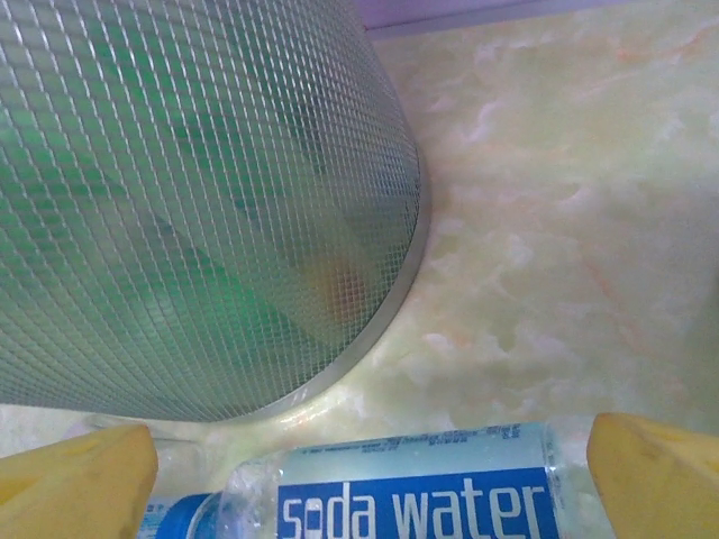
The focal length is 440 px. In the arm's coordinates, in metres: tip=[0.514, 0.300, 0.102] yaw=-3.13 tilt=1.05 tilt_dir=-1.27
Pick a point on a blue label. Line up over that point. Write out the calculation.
Blue label: at (506, 502)
Where the gripper would land: (434, 463)
Offset right in the image ≈ 0.018 m
Offset up in the image ≈ -0.011 m
Image right, in the arm's axes = (cos(yaw), sin(yaw)) = (cos(-3.13), sin(-3.13)) = (-1.000, -0.012)
Image up, in the arm's axes = (-sin(yaw), cos(yaw)) = (0.012, -1.000)
Move = offset right · image right + offset up · image up = 0.018 · (-1.000, -0.012) + (-0.011) · (0.012, -1.000) = (-0.018, 0.011) m
Goal = tip + move = (0.514, 0.300) + (-0.018, 0.011) = (0.496, 0.311) m
Distance to move = √((-0.018)² + 0.011²) = 0.021 m
Lined up to begin with (within 0.02 m)? 0.021 ≥ 0.02, so no
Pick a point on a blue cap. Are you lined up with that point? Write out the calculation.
Blue cap: at (183, 519)
Where the gripper would land: (434, 463)
Offset right in the image ≈ -0.086 m
Offset up in the image ≈ -0.012 m
Image right, in the arm's axes = (cos(yaw), sin(yaw)) = (cos(-3.13), sin(-3.13)) = (-1.000, -0.012)
Image up, in the arm's axes = (-sin(yaw), cos(yaw)) = (0.012, -1.000)
Move = offset right · image right + offset up · image up = -0.086 · (-1.000, -0.012) + (-0.012) · (0.012, -1.000) = (0.086, 0.013) m
Goal = tip + move = (0.514, 0.300) + (0.086, 0.013) = (0.600, 0.313) m
Distance to move = √(0.086² + 0.013²) = 0.087 m
Lined up (within 0.02 m)? 0.087 ≥ 0.02, so no
